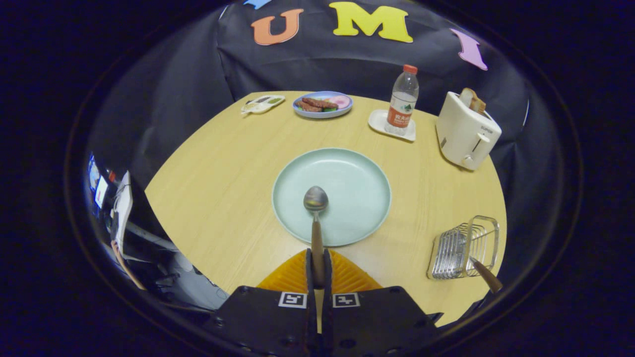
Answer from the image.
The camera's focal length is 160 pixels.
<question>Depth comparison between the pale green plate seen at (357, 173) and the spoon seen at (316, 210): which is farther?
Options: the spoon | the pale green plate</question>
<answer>the pale green plate</answer>
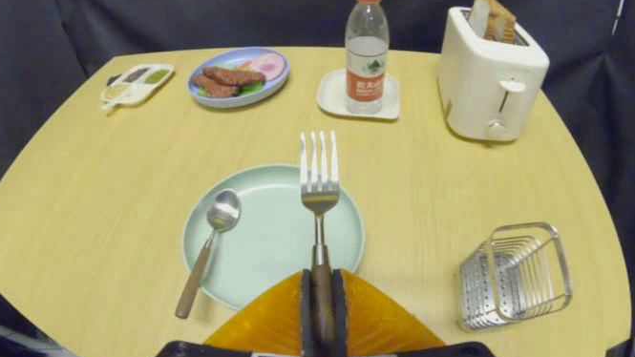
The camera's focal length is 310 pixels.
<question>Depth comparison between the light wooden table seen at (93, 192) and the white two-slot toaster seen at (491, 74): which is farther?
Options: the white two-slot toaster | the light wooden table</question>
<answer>the light wooden table</answer>
